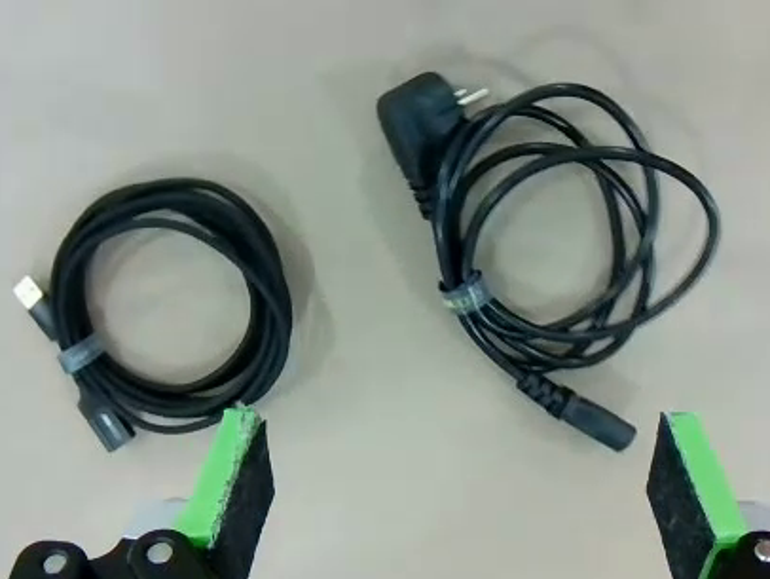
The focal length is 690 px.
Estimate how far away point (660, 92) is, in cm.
32.4
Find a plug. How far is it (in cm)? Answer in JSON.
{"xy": [421, 112], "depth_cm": 28.6}
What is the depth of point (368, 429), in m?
0.33
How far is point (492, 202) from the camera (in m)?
0.30
